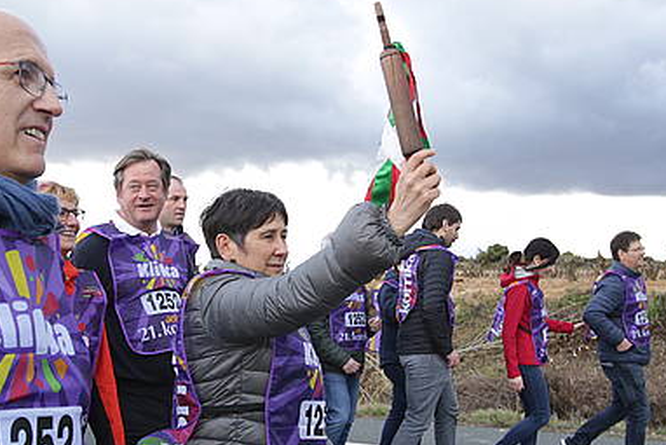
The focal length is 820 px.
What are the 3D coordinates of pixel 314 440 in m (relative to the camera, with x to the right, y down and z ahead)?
(-0.06, 0.75, 2.78)

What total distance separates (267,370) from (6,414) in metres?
1.29

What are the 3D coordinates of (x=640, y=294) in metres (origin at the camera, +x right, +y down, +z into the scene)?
(2.61, 0.61, 7.07)

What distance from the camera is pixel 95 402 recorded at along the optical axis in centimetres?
371

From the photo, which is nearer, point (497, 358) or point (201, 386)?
point (201, 386)

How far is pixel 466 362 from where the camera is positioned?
15236mm

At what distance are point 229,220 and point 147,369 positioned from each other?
1.89 meters

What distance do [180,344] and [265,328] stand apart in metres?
0.43

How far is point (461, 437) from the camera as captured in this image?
29.2 ft

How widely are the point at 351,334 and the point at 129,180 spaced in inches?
109

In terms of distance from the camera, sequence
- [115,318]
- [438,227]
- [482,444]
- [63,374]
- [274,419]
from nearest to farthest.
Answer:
[63,374] < [274,419] < [115,318] < [438,227] < [482,444]

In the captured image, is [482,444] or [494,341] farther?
[494,341]

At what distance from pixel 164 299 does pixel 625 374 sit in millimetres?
4071

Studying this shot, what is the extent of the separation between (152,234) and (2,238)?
3.33 m

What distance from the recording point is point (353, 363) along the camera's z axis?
6.21 metres

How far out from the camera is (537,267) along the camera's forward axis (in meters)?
6.85

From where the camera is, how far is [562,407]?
10.8 meters

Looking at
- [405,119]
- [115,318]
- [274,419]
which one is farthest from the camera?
[115,318]

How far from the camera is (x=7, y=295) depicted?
1.49 m

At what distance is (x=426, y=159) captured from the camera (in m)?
2.09

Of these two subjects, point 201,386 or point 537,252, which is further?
point 537,252

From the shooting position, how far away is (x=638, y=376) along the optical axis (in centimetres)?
674

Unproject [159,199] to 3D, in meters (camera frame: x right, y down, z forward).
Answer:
(-1.03, -0.13, 4.79)
